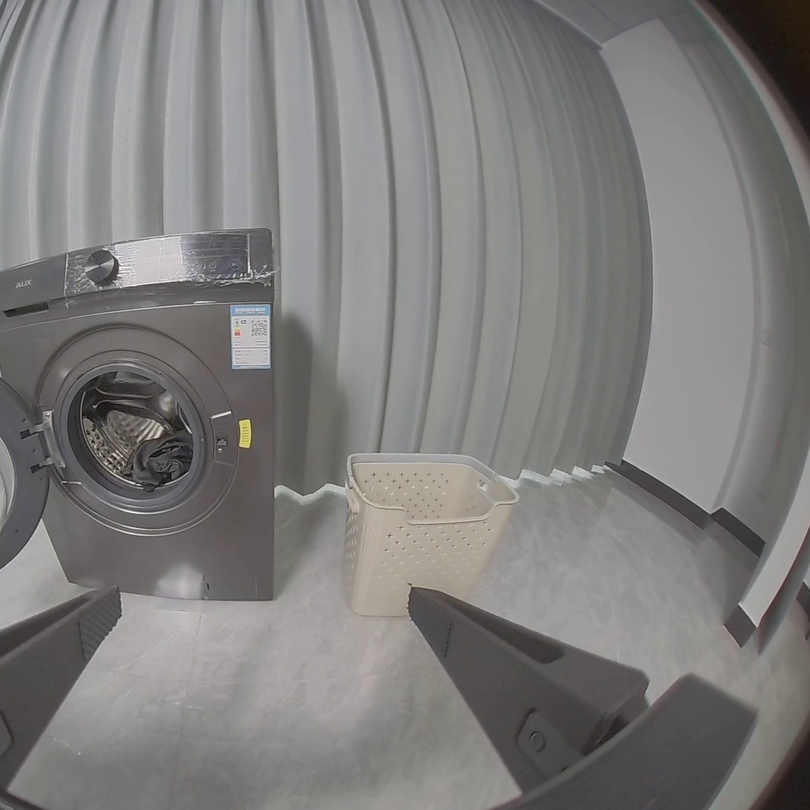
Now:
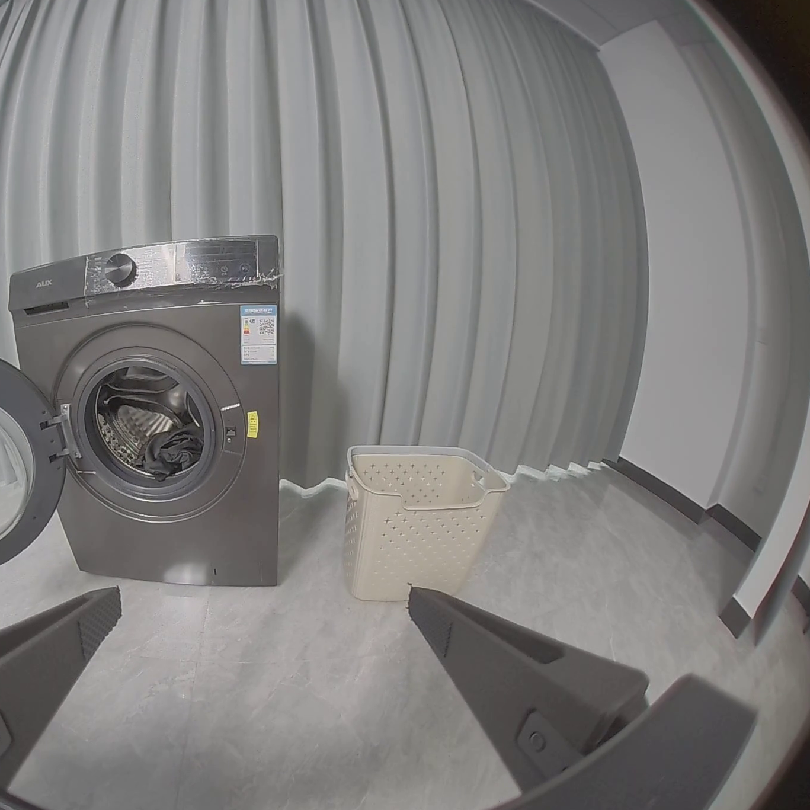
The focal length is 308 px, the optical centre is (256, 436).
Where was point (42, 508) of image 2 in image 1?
[25, 521]
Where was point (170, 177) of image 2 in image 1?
[162, 173]
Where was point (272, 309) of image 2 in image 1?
[265, 309]
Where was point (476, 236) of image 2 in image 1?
[479, 233]
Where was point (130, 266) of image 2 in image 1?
[111, 264]
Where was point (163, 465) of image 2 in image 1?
[151, 475]
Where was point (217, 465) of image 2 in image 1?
[208, 476]
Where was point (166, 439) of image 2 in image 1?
[156, 447]
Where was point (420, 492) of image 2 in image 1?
[423, 501]
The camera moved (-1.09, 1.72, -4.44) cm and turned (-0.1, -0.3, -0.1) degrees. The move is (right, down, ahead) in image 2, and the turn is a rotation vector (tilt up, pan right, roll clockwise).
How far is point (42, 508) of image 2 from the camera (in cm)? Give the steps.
Match in image 1: (25, 521)
Lens distortion: too large to triangulate
Depth by eye ≈ 59.7 cm
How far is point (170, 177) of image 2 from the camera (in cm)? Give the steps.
Match in image 1: (162, 173)
Lens distortion: too large to triangulate
Depth by eye ≈ 88.8 cm
